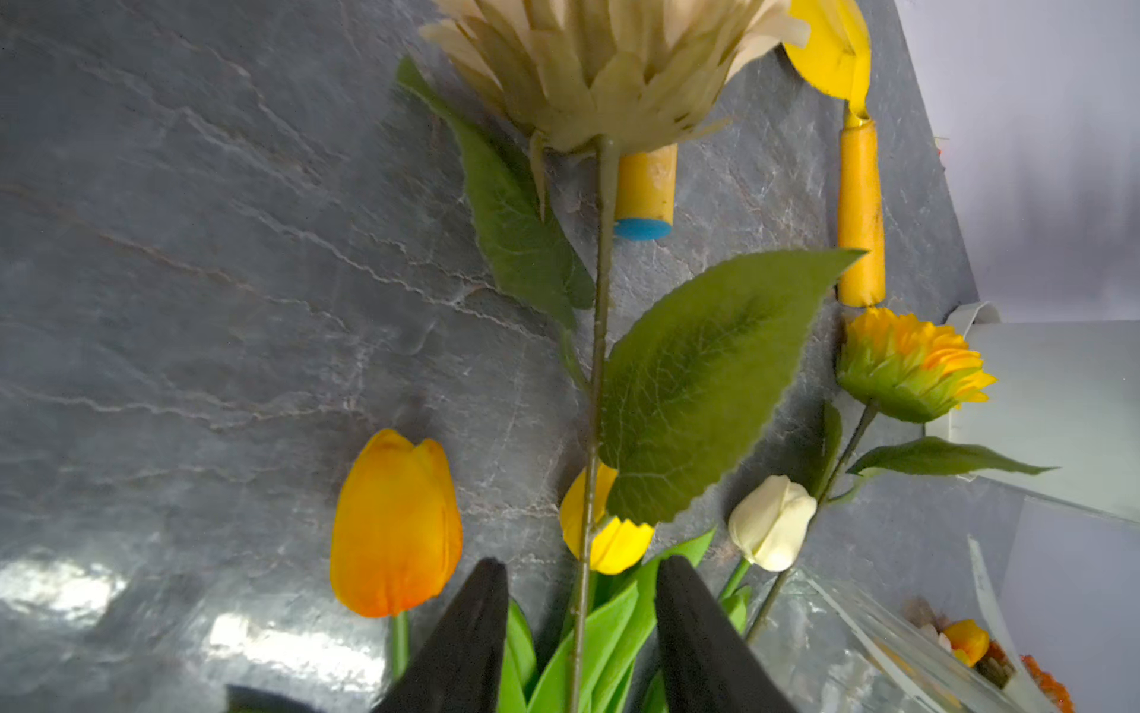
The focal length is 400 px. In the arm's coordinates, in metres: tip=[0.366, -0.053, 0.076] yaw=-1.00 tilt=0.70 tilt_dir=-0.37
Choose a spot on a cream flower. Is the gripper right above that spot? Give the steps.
Cream flower: at (605, 74)
Spot straight below the gripper: (480, 488)
Offset right in the image ≈ 0.006 m
Offset up in the image ≈ 0.108 m
Image right, in the arm's axes = (cos(yaw), sin(yaw)) = (cos(-1.00), sin(-1.00)) = (0.540, -0.841)
Image up, in the arm's axes = (-sin(yaw), cos(yaw)) = (0.841, 0.540)
Move = offset right * image right + offset up * image up = 0.006 * (0.540, -0.841) + 0.108 * (0.841, 0.540) = (0.094, 0.053) m
Goal = tip + move = (0.366, -0.053) + (0.094, 0.053) = (0.460, 0.000) m
Distance to move = sqrt(0.094^2 + 0.053^2) = 0.108 m
Lined up (within 0.02 m)? 0.108 >= 0.02, so no
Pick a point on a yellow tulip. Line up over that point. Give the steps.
Yellow tulip: at (616, 543)
Spot straight below the gripper: (480, 488)
Offset right in the image ≈ 0.038 m
Offset up in the image ≈ -0.016 m
Image right, in the arm's axes = (cos(yaw), sin(yaw)) = (cos(-1.00), sin(-1.00)) = (0.540, -0.841)
Image up, in the arm's axes = (-sin(yaw), cos(yaw)) = (0.841, 0.540)
Move = offset right * image right + offset up * image up = 0.038 * (0.540, -0.841) + (-0.016) * (0.841, 0.540) = (0.007, -0.041) m
Goal = tip + move = (0.366, -0.053) + (0.007, -0.041) = (0.373, -0.094) m
Distance to move = sqrt(0.007^2 + (-0.041)^2) = 0.042 m
Lined up already (within 0.02 m)? 0.042 >= 0.02, so no
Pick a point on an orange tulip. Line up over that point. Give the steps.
Orange tulip: at (395, 525)
Spot straight below the gripper: (480, 488)
Offset right in the image ≈ -0.033 m
Offset up in the image ≈ 0.008 m (as if seen from straight overhead; perspective puts the point's pixel below the landing spot)
Image right, in the arm's axes = (cos(yaw), sin(yaw)) = (cos(-1.00), sin(-1.00)) = (0.540, -0.841)
Image up, in the arm's axes = (-sin(yaw), cos(yaw)) = (0.841, 0.540)
Move = offset right * image right + offset up * image up = -0.033 * (0.540, -0.841) + 0.008 * (0.841, 0.540) = (-0.011, 0.032) m
Goal = tip + move = (0.366, -0.053) + (-0.011, 0.032) = (0.355, -0.021) m
Distance to move = sqrt((-0.011)^2 + 0.032^2) = 0.034 m
Lined up already (within 0.02 m)? 0.034 >= 0.02, so no
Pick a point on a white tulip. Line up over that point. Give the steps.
White tulip: at (770, 521)
Spot straight below the gripper: (480, 488)
Offset right in the image ≈ 0.139 m
Offset up in the image ≈ -0.037 m
Image right, in the arm's axes = (cos(yaw), sin(yaw)) = (cos(-1.00), sin(-1.00)) = (0.540, -0.841)
Image up, in the arm's axes = (-sin(yaw), cos(yaw)) = (0.841, 0.540)
Move = offset right * image right + offset up * image up = 0.139 * (0.540, -0.841) + (-0.037) * (0.841, 0.540) = (0.044, -0.137) m
Goal = tip + move = (0.366, -0.053) + (0.044, -0.137) = (0.410, -0.190) m
Distance to move = sqrt(0.044^2 + (-0.137)^2) = 0.144 m
Lined up already (within 0.02 m)? 0.144 >= 0.02, so no
